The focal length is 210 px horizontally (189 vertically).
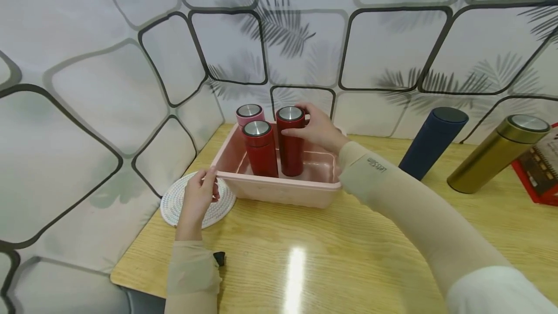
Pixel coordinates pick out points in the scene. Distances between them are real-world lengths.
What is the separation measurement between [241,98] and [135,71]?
0.312m

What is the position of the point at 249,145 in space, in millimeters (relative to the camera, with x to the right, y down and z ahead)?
(-59, -26, 436)

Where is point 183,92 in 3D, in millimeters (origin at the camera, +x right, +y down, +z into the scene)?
(-250, -189, 556)

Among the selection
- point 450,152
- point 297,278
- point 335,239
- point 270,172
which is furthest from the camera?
point 450,152

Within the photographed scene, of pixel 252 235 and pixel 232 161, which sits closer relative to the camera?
pixel 252 235

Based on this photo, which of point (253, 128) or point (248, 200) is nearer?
point (253, 128)

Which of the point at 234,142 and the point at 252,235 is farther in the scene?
the point at 234,142

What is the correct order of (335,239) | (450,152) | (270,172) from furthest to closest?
(450,152) > (270,172) > (335,239)

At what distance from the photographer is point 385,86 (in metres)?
0.542

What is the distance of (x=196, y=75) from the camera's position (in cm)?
58.9

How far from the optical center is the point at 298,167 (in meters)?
0.571

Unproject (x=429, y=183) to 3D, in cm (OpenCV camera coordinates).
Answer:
(40.1, 7.8, 55.5)

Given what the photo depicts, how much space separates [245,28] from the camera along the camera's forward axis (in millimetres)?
501

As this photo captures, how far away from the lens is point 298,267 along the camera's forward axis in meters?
0.426

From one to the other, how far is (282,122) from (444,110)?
0.324 m

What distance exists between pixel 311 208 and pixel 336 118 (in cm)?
32.6

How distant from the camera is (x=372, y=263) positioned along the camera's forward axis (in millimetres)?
422

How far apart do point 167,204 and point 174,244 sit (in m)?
0.214

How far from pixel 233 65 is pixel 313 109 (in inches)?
12.28

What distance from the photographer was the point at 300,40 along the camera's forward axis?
498 millimetres

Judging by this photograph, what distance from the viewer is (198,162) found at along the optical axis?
2.135ft

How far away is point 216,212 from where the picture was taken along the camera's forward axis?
0.514 metres

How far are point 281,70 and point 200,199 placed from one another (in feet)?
1.375
